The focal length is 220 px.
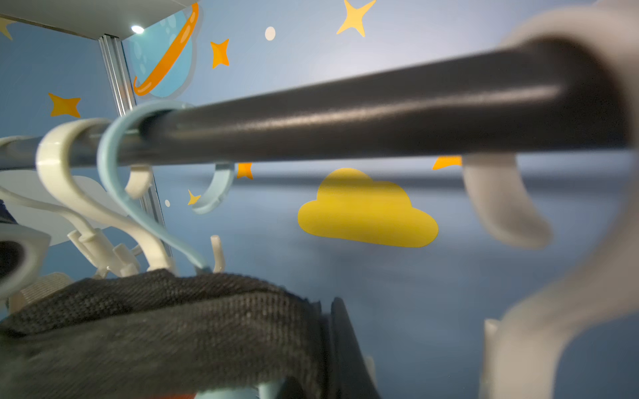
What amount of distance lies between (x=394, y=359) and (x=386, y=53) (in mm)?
525

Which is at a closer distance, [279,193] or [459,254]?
[459,254]

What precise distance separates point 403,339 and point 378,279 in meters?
0.122

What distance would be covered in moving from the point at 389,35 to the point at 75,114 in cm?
71.0

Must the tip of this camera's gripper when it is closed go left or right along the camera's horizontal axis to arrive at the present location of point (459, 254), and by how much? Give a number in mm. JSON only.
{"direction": "right", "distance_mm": 223}

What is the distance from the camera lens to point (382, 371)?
47.1 cm

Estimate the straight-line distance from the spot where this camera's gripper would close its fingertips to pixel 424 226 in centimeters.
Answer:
32.7

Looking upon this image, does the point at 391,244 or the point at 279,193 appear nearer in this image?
the point at 391,244

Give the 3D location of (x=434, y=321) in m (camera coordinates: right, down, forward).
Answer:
(0.208, 0.215, 0.400)

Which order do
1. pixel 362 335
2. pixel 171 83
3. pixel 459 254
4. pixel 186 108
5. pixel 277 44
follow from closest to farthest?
1. pixel 186 108
2. pixel 459 254
3. pixel 277 44
4. pixel 362 335
5. pixel 171 83

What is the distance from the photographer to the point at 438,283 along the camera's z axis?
38.4cm

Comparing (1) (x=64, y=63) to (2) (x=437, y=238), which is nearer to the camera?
(2) (x=437, y=238)

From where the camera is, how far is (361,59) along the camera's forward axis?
354mm

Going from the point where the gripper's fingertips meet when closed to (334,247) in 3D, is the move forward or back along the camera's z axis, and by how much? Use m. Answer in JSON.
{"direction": "forward", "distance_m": 0.354}

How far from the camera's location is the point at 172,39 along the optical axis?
0.497m

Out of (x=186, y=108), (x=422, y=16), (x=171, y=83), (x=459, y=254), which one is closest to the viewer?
(x=186, y=108)

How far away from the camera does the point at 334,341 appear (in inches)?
2.82

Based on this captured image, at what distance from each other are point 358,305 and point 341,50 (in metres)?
0.443

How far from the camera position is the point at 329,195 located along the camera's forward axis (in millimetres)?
427

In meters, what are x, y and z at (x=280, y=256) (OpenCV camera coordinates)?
(-0.087, 0.136, 0.509)

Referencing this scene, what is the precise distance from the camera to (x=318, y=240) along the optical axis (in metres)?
0.459

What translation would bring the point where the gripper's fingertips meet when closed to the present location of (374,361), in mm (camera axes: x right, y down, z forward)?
(113, 283, 379)

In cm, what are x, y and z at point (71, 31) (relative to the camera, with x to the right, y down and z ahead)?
(-56.9, -34.4, 51.1)

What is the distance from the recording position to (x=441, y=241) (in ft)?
1.205

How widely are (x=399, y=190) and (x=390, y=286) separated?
0.174 m

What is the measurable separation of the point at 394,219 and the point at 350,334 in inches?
13.26

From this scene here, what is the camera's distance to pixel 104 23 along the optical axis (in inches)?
19.54
